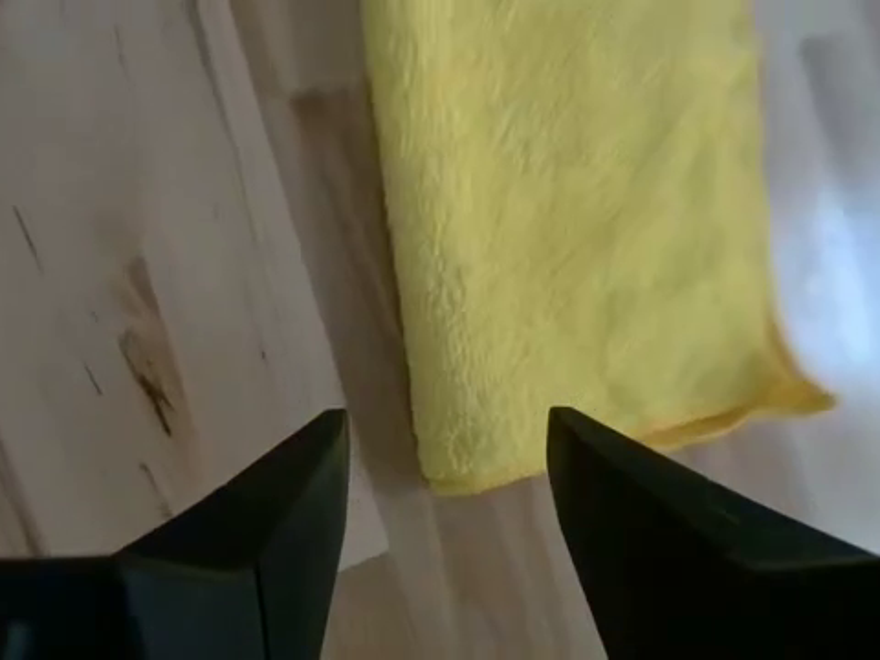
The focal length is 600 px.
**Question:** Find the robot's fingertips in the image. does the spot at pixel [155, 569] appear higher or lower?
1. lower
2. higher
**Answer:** 1

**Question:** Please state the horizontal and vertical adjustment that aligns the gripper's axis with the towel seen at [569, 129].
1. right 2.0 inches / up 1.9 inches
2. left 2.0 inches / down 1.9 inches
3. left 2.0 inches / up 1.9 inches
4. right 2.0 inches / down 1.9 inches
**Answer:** 1

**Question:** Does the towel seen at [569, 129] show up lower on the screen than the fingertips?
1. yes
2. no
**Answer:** 2

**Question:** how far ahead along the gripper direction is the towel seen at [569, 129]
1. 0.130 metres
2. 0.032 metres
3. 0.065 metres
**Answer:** 1

